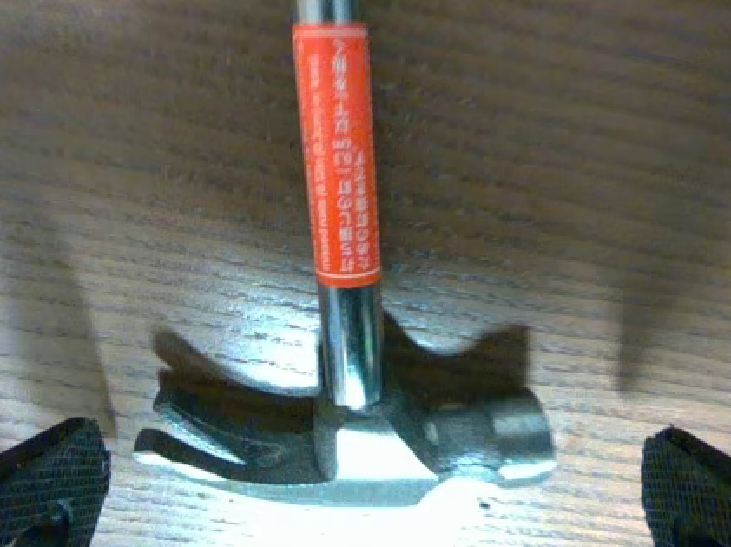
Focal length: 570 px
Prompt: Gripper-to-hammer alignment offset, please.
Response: Right 1 millimeter, then up 6 millimeters.

